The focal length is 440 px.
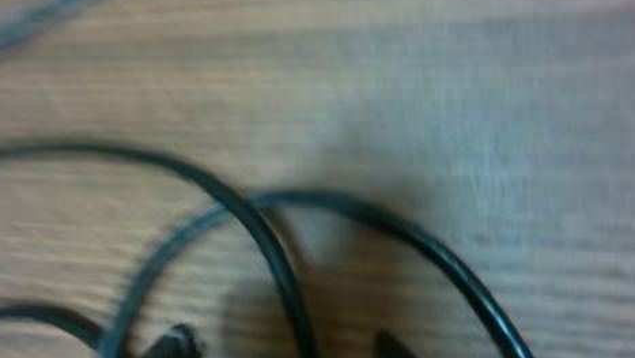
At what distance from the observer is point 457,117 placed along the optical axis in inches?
4.65

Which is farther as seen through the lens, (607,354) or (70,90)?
(70,90)

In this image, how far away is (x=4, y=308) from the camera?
0.129 metres

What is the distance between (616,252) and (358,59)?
8.0cm

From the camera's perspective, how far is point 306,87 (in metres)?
0.125

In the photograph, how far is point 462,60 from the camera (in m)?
0.120

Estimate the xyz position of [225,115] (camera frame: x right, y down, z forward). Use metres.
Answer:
(-0.027, -0.019, 0.127)

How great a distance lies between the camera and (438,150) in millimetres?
117

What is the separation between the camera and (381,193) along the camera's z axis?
118 mm

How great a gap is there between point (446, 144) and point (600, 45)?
1.77 inches

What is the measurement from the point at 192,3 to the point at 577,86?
0.110 m

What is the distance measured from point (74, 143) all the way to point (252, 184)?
0.060 m

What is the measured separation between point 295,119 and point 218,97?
2.4 cm

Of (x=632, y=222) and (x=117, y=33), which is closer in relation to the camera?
(x=632, y=222)

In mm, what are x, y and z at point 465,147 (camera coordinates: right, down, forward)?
(38, -8, 117)

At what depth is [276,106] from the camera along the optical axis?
0.125 metres

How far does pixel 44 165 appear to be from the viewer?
13.4 cm

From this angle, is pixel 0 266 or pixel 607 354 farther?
pixel 0 266

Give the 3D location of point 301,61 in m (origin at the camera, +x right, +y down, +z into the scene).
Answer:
(-0.005, -0.033, 0.126)

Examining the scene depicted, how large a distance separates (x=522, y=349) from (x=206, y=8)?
12.7cm

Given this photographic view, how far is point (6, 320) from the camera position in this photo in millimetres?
128
